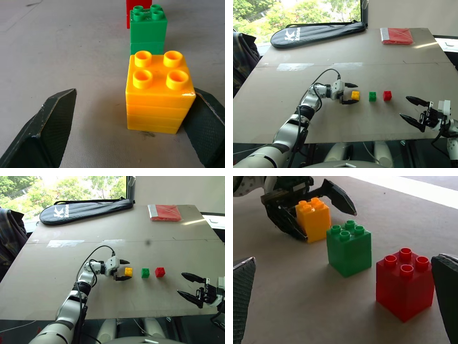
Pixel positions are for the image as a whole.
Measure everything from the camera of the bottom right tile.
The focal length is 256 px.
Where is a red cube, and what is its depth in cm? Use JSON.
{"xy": [404, 283], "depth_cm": 17.5}
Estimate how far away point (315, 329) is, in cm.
19.2
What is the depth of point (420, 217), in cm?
32.6
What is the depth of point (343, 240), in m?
0.229
